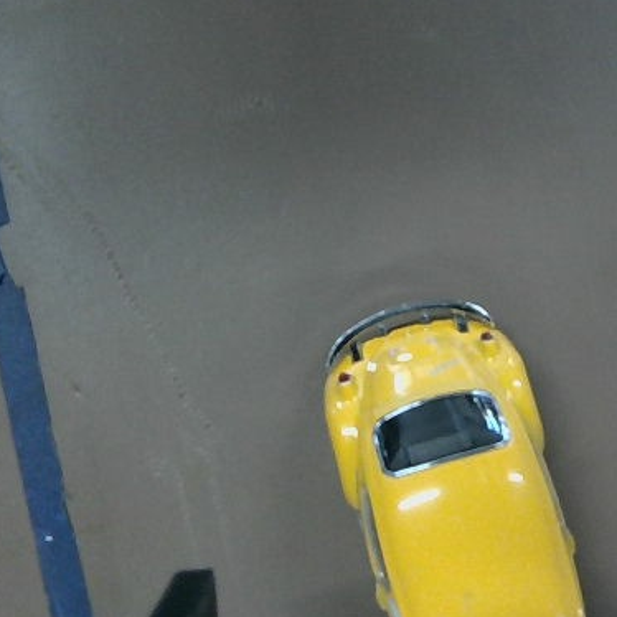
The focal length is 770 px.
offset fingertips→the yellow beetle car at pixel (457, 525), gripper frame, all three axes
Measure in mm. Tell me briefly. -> I'd say 2 mm right, 15 mm up and 5 mm back.
